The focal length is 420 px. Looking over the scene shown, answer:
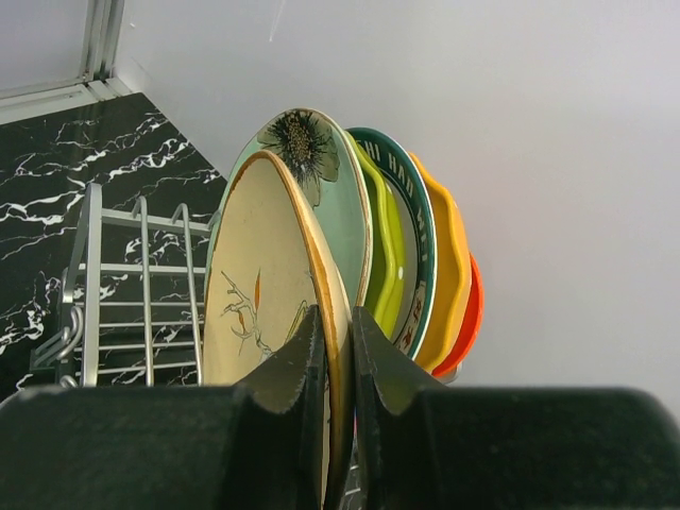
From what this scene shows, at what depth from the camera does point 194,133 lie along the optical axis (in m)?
0.64

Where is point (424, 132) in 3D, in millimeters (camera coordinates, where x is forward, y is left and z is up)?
(462, -89, 142)

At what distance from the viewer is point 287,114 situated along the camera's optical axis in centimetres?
26.9

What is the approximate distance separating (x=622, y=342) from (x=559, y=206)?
0.599 ft

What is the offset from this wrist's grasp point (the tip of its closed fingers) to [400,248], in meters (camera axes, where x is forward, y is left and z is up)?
(0.078, -0.032, 0.026)

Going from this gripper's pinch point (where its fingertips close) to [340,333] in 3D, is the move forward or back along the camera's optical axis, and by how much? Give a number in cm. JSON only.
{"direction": "back", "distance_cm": 2.9}

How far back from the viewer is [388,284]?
0.21 m

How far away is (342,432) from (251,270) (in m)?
0.14

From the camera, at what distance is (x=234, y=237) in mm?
241

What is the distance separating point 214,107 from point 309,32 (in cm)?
20.1

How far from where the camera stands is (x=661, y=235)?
39.8 centimetres

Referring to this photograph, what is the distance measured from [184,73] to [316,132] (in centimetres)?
44.6

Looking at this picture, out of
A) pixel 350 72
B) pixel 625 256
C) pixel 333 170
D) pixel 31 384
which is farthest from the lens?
pixel 350 72

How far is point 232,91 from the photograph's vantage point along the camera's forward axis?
1.856 feet

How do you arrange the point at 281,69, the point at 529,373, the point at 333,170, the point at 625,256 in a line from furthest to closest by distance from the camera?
the point at 529,373
the point at 281,69
the point at 625,256
the point at 333,170

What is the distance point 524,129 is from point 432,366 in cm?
27.6

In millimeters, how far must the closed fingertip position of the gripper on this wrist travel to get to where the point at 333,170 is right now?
116

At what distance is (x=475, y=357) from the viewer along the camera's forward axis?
1.947 ft

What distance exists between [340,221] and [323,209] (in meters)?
0.02

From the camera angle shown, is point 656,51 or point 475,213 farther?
point 475,213

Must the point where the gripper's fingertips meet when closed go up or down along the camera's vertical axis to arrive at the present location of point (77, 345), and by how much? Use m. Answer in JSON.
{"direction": "down", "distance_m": 0.048}

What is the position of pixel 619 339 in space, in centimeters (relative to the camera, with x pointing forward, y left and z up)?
(47.2, -31.6, -9.1)

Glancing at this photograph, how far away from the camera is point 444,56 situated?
0.41m

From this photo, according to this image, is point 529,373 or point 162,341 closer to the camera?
point 162,341

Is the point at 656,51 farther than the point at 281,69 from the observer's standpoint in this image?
No

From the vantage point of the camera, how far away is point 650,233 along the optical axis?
40.2 cm

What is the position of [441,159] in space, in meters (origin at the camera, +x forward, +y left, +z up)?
(0.468, -0.109, 0.112)
